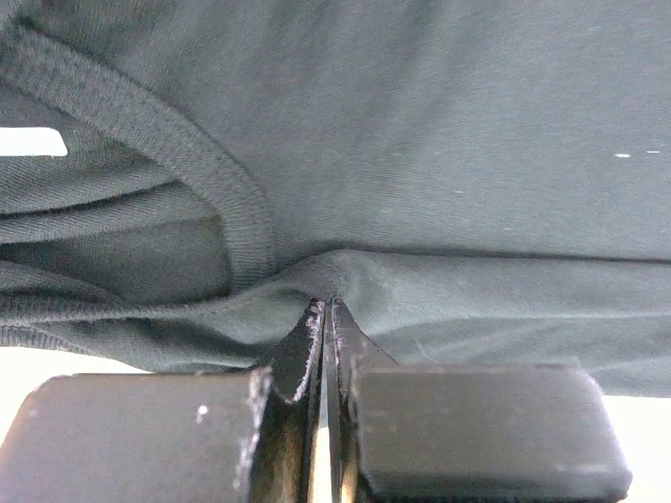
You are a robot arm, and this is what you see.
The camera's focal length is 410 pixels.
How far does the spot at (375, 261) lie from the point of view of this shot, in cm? About 16.4 centimeters
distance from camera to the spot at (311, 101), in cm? About 12.4 centimeters
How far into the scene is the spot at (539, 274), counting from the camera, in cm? About 18.9 centimeters
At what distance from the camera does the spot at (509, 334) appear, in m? About 0.218 meters
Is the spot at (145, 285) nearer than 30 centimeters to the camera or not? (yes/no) Yes
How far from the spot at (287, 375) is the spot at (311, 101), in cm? About 8.3 centimeters
